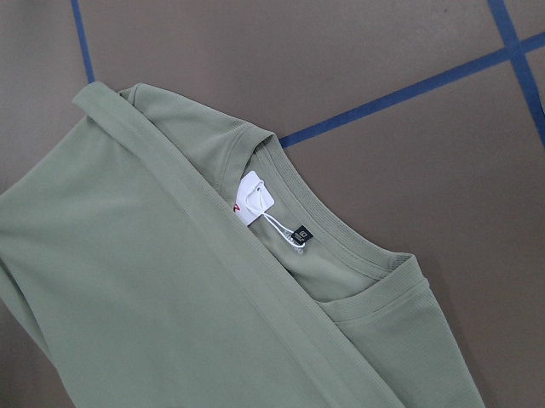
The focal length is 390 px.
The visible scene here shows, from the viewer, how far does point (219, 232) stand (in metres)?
0.379

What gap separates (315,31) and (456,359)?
29.5cm

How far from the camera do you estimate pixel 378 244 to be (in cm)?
32.4

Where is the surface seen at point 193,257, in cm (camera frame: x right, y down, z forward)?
(-7.9, 5.4, 38.8)

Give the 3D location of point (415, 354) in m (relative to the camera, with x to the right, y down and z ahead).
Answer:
(0.110, 0.118, 0.307)

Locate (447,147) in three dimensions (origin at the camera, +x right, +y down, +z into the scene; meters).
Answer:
(0.136, -0.043, 0.308)

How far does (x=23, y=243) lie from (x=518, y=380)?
524 mm

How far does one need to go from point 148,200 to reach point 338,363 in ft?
0.806

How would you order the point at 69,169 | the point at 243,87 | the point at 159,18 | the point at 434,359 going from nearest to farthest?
the point at 434,359
the point at 243,87
the point at 159,18
the point at 69,169

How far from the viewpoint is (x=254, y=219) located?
364 mm

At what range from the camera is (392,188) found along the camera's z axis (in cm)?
32.2

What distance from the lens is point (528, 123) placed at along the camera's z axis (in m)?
0.287

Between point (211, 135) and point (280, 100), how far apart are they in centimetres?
7.7

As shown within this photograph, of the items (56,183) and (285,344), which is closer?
(285,344)

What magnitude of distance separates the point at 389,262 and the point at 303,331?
9.6 centimetres

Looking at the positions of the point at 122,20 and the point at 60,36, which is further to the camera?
the point at 60,36

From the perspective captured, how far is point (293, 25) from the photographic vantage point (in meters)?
0.361

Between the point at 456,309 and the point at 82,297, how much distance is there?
380 millimetres

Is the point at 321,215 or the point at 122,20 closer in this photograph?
the point at 321,215

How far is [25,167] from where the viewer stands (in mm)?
492

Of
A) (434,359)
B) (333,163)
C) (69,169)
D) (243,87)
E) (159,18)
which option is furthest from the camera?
(69,169)

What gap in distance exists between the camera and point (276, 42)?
367mm

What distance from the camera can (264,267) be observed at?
358mm
